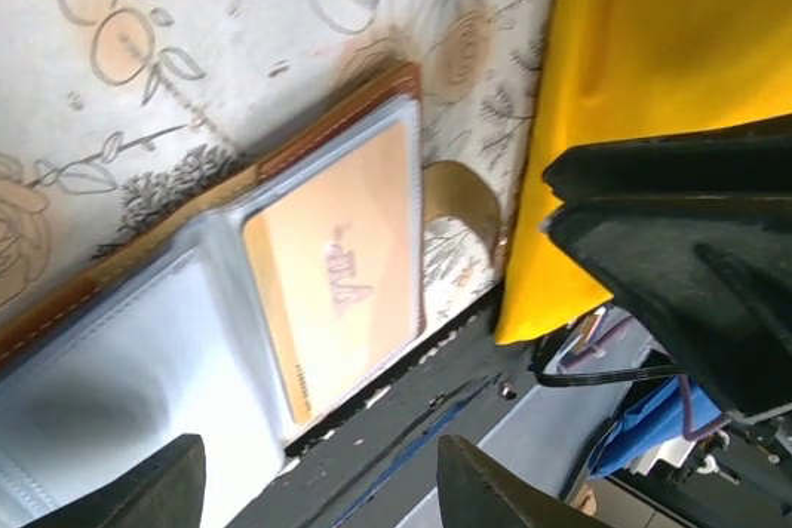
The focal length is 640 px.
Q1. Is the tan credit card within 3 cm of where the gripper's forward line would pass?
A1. yes

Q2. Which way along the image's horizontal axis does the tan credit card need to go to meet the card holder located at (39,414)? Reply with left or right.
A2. left

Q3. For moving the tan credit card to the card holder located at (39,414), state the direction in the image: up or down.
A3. down

